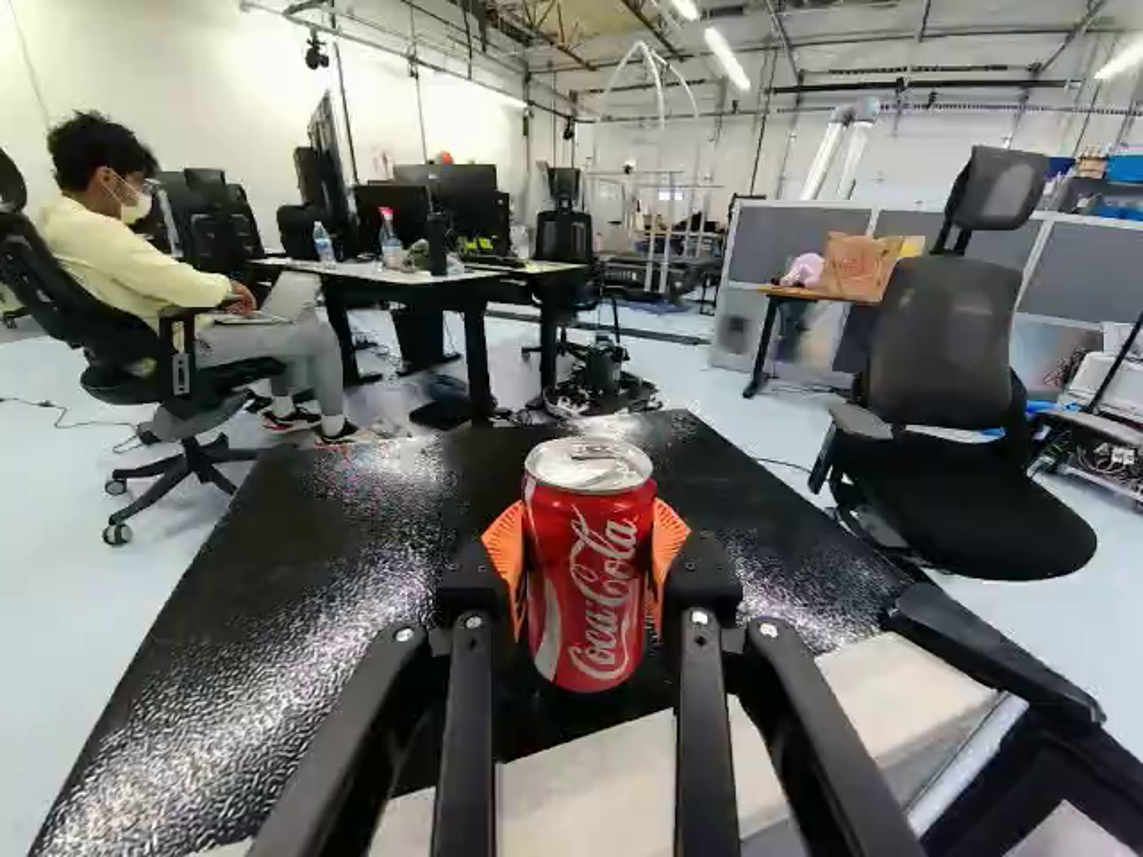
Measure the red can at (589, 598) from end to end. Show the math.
Physical size: about 11.7 cm
Edge pixels: (589, 438), (589, 691)
Size in pixels = 691 - 438 = 253 px
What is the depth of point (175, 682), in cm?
20.2
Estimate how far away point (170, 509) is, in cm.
159.2
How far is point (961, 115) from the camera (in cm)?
577.9
